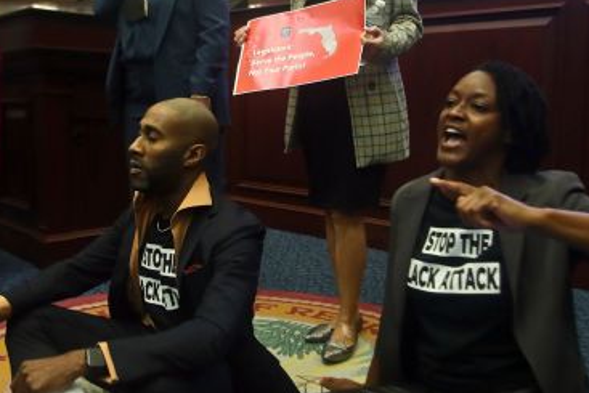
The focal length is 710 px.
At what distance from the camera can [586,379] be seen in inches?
57.3

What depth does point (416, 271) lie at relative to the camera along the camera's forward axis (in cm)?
155

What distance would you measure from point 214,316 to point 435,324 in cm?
48

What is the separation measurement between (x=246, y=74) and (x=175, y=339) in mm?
1074

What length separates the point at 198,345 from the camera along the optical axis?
1366mm

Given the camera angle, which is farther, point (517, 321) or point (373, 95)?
point (373, 95)

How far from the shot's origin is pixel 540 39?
129 inches

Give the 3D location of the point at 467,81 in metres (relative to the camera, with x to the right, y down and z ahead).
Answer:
(0.35, -0.24, 1.48)

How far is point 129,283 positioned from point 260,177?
289 cm

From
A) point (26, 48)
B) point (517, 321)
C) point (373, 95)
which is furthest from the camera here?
point (26, 48)

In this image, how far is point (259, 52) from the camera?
7.23 feet

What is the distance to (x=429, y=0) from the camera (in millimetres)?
3639

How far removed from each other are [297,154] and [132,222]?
2551mm

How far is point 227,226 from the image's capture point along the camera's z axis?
1.55 m

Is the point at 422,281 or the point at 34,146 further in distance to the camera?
the point at 34,146

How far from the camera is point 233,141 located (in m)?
4.66

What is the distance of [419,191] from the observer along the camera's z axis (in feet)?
5.28

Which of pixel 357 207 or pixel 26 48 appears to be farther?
pixel 26 48

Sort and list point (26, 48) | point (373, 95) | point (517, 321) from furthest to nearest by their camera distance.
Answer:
point (26, 48)
point (373, 95)
point (517, 321)

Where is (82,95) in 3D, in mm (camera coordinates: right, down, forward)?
(-1040, -496, 3415)

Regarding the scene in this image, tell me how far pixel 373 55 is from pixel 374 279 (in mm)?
1472

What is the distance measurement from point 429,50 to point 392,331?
2.38 m

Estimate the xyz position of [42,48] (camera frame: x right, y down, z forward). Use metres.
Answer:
(-1.17, -0.68, 3.21)
